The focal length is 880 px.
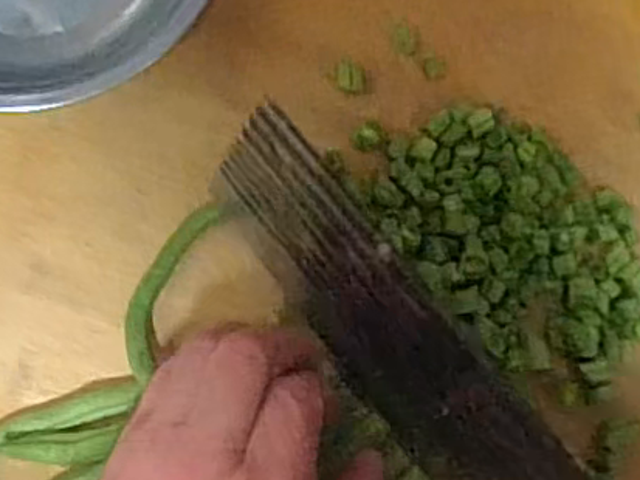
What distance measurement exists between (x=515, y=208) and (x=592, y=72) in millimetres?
68

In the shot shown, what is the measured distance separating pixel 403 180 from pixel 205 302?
0.09 m

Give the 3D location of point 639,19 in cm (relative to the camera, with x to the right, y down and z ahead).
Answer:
(12.5, -9.0, 38.1)

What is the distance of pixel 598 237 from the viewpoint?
36.5 cm

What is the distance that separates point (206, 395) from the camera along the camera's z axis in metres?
0.28

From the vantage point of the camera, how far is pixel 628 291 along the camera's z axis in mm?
365

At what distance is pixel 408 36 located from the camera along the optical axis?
1.199 feet

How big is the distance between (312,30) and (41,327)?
0.533 feet

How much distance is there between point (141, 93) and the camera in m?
0.35

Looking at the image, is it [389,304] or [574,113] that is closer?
[389,304]

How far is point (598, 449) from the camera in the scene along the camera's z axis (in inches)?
13.92

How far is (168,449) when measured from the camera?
0.28 m

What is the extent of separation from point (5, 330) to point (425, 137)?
18.3cm

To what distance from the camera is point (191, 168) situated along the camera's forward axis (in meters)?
0.35

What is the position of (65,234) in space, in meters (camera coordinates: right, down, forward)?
(-0.103, -0.002, 0.343)

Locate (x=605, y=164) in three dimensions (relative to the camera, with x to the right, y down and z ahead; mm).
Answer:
(109, -31, 374)

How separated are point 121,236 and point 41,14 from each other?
0.325 ft

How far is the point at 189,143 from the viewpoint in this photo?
0.35 meters

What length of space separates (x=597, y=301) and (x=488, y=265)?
4.5cm
